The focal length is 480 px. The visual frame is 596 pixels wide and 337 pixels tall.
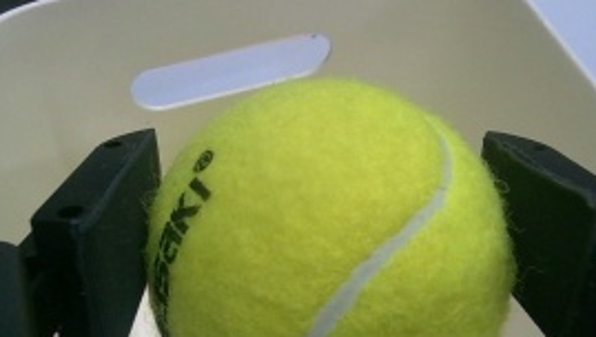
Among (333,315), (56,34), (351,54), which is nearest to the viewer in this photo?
(333,315)

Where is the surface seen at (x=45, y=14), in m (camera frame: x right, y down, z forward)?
(-0.079, -0.048, 0.153)

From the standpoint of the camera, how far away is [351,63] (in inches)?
8.45

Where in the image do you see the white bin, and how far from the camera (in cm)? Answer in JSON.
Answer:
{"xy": [18, 83], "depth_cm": 16.1}

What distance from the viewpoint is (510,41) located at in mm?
166

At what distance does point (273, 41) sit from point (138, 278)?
125mm

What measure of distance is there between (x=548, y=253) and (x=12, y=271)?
8.9cm

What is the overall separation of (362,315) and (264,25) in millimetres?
141

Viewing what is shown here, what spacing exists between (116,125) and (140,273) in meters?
0.12

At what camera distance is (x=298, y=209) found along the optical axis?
0.07 metres

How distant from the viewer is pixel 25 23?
15.1 cm

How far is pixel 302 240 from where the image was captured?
7.0cm

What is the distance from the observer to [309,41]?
0.35m

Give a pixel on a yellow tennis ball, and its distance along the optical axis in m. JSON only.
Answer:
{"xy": [329, 262], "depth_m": 0.069}

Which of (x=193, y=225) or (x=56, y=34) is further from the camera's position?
(x=56, y=34)

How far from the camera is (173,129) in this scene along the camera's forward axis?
0.22 metres

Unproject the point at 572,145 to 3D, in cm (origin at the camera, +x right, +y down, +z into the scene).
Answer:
(8.6, -0.7, 15.3)

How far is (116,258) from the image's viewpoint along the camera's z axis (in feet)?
0.27

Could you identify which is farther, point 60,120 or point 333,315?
point 60,120
